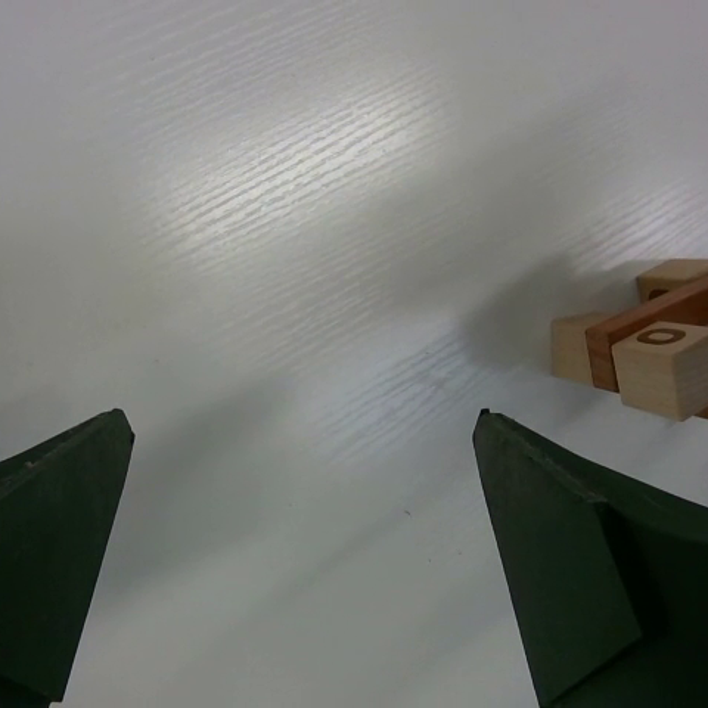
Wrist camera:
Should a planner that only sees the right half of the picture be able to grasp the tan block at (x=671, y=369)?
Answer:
Yes
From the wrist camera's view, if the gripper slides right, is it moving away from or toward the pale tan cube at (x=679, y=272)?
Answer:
Toward
